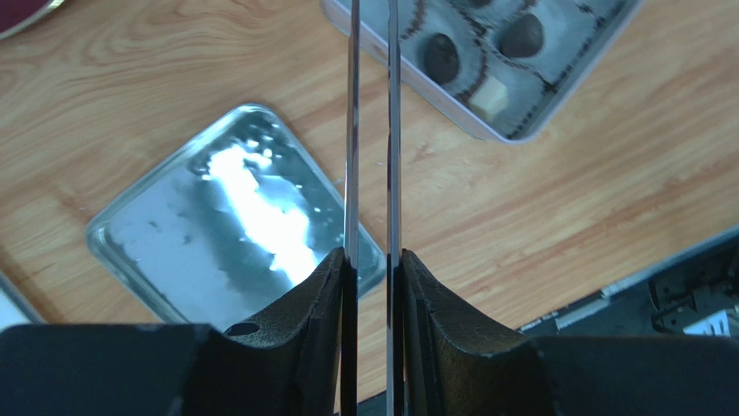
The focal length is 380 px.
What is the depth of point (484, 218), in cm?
34.0
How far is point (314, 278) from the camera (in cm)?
10.9
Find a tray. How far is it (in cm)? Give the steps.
Position in the image: (221, 229)
Edges: (137, 295), (311, 159)
Apparent span = √((311 − 137)² + (295 − 159)²) = 221 px
Physical span ≈ 19.1 cm
Distance from the camera = focal length × physical span / apparent span = 380 × 19.1 / 221 = 32.8 cm
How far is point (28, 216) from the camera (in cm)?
29.4
